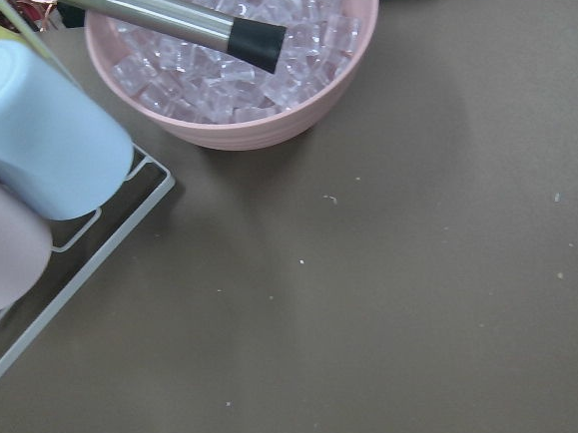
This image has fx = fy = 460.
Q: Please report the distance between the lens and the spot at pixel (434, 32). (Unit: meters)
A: It's roughly 0.405m from the lens.
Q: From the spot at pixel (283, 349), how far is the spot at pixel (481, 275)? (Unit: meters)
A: roughly 0.149m
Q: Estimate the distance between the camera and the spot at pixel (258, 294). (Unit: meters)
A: Around 0.338m.
